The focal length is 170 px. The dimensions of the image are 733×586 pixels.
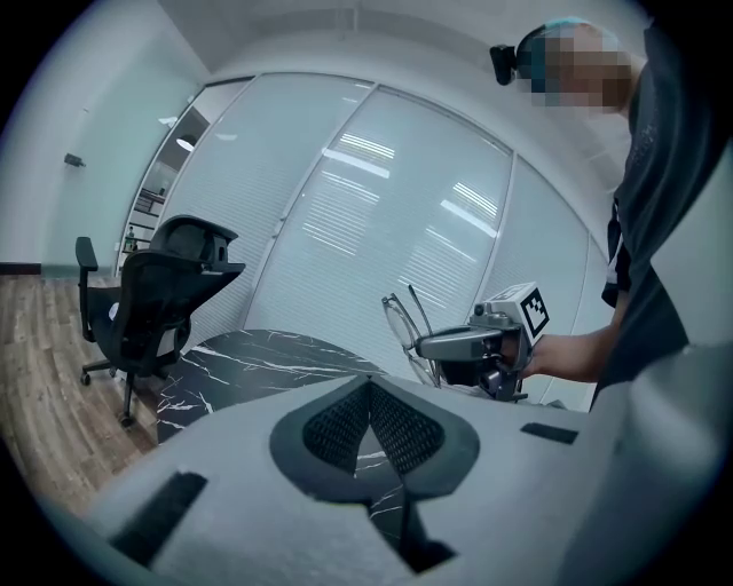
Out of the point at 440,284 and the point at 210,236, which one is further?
the point at 440,284

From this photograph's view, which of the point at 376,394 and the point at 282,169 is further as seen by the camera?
the point at 282,169

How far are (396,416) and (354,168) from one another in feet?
3.405

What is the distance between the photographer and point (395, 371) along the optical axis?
84.0 centimetres

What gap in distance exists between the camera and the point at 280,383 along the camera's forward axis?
39.8cm

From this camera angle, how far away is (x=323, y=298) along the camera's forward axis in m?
0.824

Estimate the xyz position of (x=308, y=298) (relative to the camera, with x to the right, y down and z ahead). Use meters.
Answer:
(-0.284, 0.029, 0.822)

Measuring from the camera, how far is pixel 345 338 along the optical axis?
83.0 centimetres

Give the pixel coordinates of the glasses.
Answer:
(403, 331)

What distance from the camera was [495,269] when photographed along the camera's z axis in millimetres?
845

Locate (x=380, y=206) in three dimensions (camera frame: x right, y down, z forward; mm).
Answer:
(71, -435, 821)

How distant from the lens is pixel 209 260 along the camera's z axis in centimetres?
44.1

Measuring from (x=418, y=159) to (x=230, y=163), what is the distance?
1170mm

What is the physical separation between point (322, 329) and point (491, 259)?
0.992 meters

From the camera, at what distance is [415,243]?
83.0 centimetres

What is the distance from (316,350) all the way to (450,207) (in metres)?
0.977

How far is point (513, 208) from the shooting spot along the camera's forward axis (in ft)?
2.767

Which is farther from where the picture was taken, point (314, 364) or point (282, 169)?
point (282, 169)
